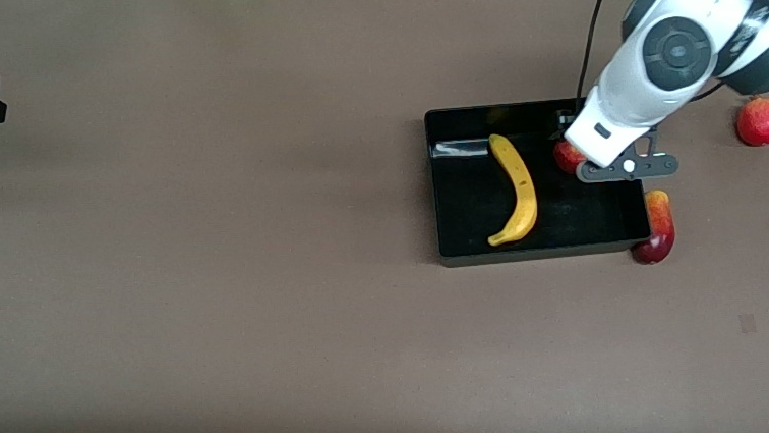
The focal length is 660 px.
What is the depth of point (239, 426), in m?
1.00
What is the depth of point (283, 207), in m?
1.11
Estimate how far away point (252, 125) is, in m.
1.15
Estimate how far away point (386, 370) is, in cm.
102.3
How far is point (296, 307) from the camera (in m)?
1.05
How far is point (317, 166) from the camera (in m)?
1.14
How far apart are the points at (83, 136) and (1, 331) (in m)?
0.34
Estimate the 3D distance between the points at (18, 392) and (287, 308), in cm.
42.0
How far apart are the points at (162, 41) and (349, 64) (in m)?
0.35
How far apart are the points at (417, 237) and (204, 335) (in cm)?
36.8
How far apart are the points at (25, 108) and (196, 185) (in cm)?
34.5
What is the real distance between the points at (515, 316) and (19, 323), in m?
0.78
